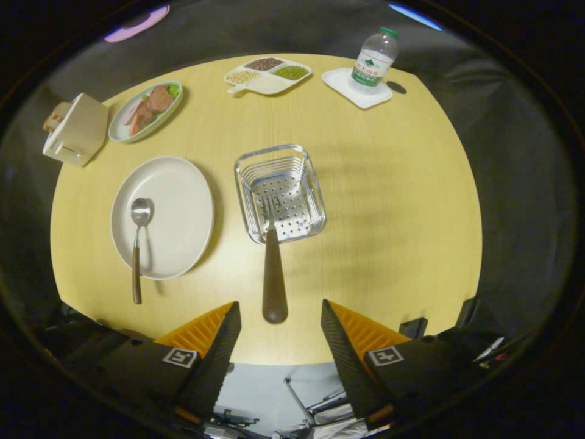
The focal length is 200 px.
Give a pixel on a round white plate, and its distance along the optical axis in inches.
<184, 207>, 10.7 inches
